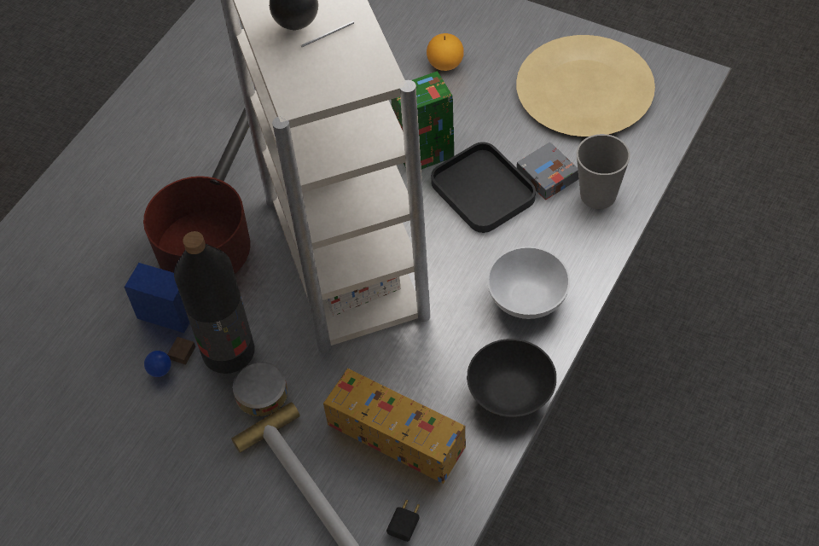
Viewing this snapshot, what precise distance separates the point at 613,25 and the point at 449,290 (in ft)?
5.721

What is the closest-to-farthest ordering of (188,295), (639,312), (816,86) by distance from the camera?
1. (188,295)
2. (639,312)
3. (816,86)

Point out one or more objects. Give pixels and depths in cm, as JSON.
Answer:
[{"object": "can", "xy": [260, 389], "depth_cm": 203.3}, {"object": "plate", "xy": [585, 85], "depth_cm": 241.0}]

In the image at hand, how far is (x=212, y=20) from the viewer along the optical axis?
2565mm

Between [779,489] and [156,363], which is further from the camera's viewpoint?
[779,489]

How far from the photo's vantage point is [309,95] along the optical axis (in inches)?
66.07

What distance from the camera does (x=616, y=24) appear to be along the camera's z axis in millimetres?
3660

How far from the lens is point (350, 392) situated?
6.495 feet

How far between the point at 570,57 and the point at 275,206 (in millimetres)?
646

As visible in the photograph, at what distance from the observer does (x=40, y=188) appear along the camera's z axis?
2336 mm

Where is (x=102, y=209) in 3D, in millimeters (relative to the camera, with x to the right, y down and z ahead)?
(-552, -114, 2302)

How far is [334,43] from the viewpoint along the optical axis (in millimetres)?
1731

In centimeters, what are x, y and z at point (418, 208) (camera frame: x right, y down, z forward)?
(1.3, -9.5, 188.0)

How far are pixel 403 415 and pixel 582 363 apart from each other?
115.7 centimetres

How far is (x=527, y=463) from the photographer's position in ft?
9.473

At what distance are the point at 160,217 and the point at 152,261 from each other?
79 millimetres

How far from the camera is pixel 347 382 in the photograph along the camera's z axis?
78.32 inches

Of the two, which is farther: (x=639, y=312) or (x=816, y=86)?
(x=816, y=86)
